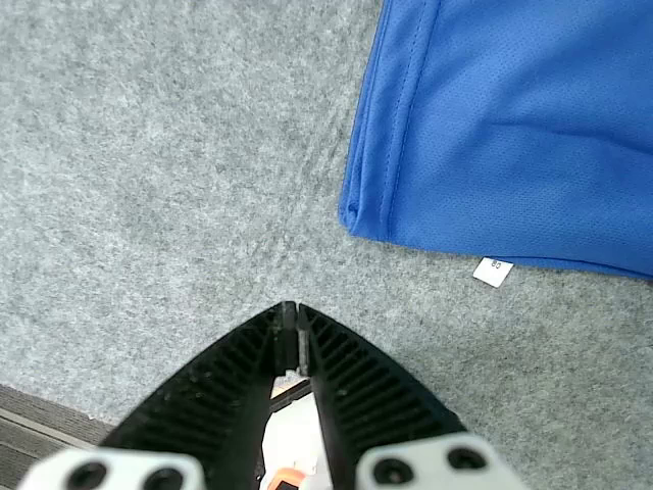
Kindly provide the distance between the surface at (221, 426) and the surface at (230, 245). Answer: Looks like 141 millimetres.
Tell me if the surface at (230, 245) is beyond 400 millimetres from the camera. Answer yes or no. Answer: no
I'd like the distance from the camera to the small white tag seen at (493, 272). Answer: It's roughly 216 millimetres from the lens.
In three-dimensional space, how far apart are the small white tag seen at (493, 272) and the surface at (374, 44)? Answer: Roughly 115 millimetres.
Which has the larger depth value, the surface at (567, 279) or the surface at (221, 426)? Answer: It would be the surface at (567, 279).
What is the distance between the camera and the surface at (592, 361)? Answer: It's 228 millimetres away.
